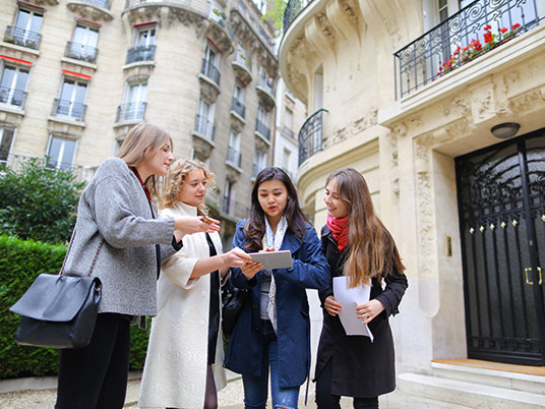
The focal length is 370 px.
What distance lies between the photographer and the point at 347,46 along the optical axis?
27.4ft

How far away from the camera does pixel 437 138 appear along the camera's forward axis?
18.8ft

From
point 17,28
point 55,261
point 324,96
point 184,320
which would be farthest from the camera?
point 17,28

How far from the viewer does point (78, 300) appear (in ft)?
5.11

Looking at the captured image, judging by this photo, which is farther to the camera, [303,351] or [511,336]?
[511,336]

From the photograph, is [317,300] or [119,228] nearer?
[119,228]

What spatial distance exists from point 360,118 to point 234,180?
14805mm

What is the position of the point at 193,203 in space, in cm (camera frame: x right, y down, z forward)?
(-54, 0, 258)

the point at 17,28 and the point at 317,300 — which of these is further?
the point at 17,28

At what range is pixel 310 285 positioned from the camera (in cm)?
220

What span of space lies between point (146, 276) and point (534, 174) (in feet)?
17.7

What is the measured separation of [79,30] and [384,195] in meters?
19.1

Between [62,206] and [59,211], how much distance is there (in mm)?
159

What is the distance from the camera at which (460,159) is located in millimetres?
6120

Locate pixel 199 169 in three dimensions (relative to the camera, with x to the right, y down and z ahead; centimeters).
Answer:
(-50, -24, 257)

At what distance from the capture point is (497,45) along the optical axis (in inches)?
201

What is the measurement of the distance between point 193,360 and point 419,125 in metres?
5.15

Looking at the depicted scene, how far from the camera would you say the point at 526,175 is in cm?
516

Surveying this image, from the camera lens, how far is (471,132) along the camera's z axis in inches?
211

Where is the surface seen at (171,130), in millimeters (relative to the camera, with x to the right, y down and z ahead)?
(-4805, -3505, 17754)

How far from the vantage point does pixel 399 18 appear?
6.84 m

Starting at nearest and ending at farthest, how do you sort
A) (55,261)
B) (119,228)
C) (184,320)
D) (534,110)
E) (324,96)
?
1. (119,228)
2. (184,320)
3. (534,110)
4. (55,261)
5. (324,96)

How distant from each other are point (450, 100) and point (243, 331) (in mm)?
4824
